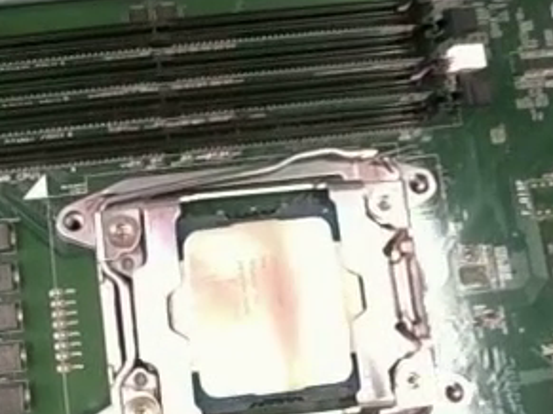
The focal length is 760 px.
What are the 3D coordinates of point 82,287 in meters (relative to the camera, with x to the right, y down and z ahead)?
(-0.051, 0.021, 0.193)

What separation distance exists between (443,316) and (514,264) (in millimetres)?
25

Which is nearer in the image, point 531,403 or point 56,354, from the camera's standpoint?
point 56,354

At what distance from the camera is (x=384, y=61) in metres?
0.217

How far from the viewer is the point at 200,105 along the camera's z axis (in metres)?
0.205

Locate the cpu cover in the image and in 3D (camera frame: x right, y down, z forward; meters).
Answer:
[122, 323], at (-0.039, 0.030, 0.190)

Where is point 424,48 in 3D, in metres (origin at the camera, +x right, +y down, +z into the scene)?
(0.040, -0.043, 0.215)

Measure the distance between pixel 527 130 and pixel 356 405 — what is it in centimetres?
9.2

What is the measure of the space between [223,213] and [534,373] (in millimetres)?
93

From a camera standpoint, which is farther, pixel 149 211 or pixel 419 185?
pixel 419 185

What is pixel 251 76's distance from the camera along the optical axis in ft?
0.693

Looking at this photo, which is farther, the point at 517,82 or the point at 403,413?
the point at 517,82

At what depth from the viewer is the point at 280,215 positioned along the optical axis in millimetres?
200

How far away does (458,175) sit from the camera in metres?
0.217

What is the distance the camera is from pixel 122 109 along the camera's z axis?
0.658 ft

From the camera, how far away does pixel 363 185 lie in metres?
0.206

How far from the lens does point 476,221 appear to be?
216 mm

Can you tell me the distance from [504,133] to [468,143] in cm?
1.1
